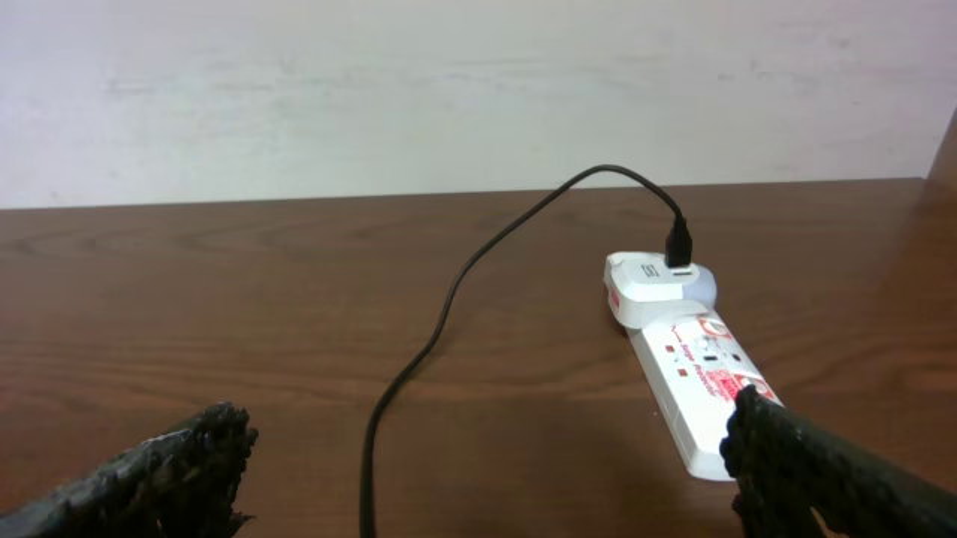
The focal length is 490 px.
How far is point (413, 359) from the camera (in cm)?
34.9
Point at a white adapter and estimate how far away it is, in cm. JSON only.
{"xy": [699, 368], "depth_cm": 30.1}
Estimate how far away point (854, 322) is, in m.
0.371
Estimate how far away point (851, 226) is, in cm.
49.6
